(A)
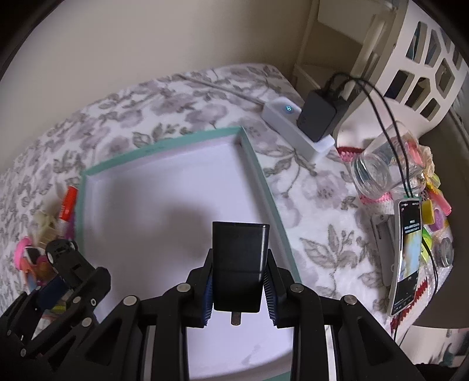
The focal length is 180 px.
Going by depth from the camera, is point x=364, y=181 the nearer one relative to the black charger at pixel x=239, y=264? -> Nope
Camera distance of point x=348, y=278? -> Approximately 17.9 centimetres.
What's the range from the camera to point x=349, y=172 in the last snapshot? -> Depth: 24.2 centimetres.
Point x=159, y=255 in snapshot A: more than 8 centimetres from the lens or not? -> Yep
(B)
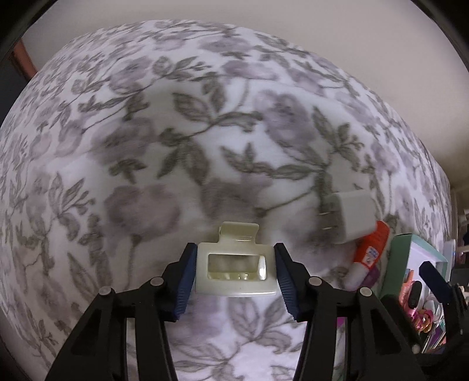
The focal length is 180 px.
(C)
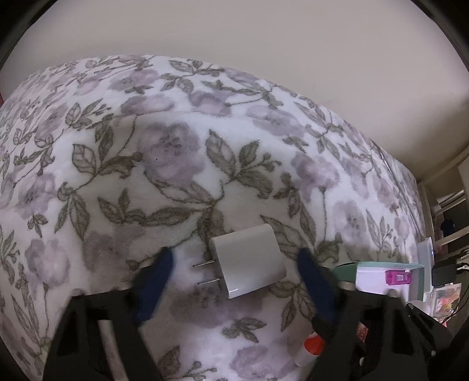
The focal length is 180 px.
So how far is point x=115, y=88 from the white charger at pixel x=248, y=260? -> roughly 26.4 centimetres
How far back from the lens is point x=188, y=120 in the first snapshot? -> The depth is 25.2 centimetres.
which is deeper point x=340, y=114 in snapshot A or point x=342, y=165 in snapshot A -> Point x=342, y=165 in snapshot A, I'd say.
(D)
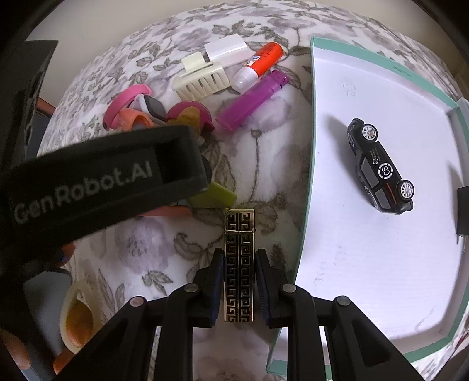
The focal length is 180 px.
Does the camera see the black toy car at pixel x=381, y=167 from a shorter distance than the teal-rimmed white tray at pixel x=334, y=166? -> Yep
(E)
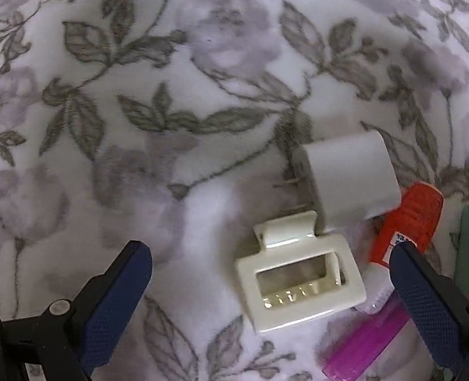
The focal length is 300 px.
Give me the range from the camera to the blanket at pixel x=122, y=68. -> The camera is 15.9 centimetres from the blanket at pixel x=122, y=68.
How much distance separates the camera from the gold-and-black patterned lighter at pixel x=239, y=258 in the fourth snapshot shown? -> 11.3 centimetres from the camera.
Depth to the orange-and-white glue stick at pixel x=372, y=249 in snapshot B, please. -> Close to 12.7 centimetres.
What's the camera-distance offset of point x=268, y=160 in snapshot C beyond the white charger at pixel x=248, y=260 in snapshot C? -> My estimate is 6.7 centimetres.
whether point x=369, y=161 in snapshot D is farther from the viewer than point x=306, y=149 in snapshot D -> Nope
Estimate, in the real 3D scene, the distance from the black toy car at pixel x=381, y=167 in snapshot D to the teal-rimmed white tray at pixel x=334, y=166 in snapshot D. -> roughly 3.9 centimetres
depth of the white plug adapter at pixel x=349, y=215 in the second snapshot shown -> I'd estimate 12.1 centimetres.
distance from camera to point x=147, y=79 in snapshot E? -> About 15.9 centimetres from the camera.
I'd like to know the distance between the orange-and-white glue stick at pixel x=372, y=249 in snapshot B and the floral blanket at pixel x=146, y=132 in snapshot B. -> Looks like 23.7 centimetres.
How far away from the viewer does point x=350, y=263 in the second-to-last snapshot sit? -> About 10.8 centimetres.
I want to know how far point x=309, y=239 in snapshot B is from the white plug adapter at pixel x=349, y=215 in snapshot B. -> About 3.9 centimetres apart.
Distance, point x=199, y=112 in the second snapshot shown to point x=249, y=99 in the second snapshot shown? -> ~5.4 centimetres
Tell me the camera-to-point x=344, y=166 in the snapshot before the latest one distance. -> It's roughly 11.7 centimetres from the lens.
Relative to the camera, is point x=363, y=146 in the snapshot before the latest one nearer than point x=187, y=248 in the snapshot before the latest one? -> Yep
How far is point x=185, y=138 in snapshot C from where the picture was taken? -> Around 16.2 centimetres.
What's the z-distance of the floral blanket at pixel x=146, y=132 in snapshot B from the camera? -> 14.4 centimetres from the camera.
